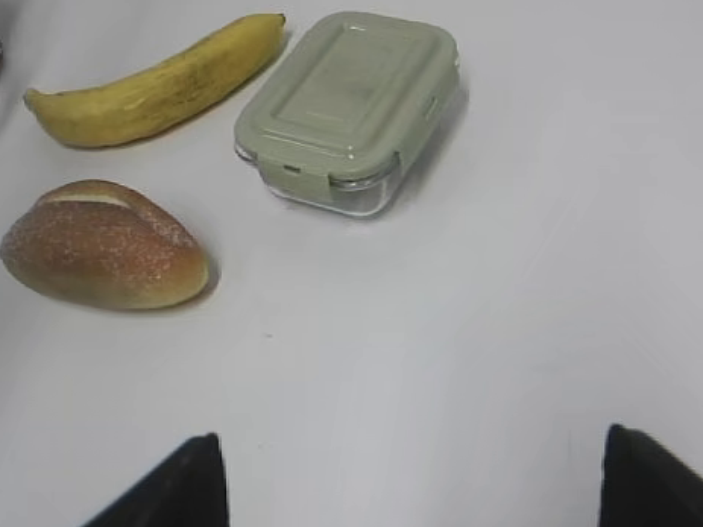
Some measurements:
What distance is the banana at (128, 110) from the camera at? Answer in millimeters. 492 mm
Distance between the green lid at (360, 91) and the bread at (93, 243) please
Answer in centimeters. 17.1 cm
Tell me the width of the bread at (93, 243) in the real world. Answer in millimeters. 68 mm
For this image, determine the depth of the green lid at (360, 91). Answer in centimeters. 43.6 cm
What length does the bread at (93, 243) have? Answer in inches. 4.1 in
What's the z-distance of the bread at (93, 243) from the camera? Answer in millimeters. 387 mm
